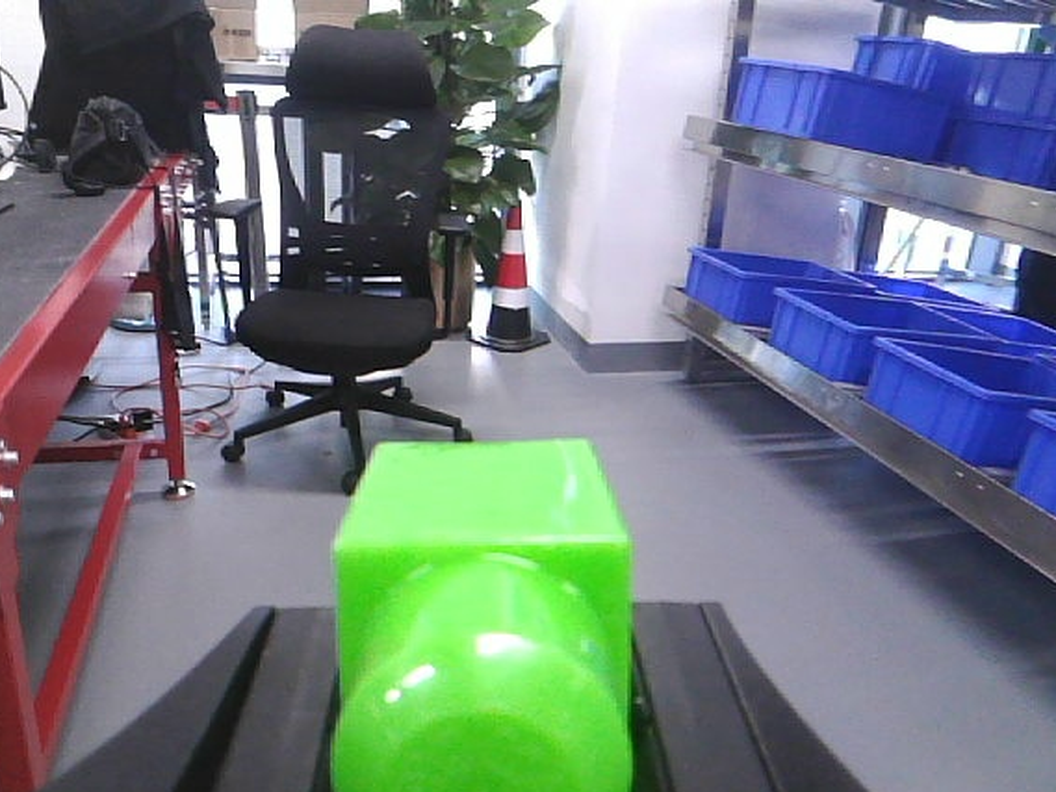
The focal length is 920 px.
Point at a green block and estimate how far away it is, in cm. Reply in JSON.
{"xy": [483, 557], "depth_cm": 8.9}
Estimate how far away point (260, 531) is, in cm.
228.1
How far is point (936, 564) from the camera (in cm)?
226.7
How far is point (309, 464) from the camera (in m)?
2.648
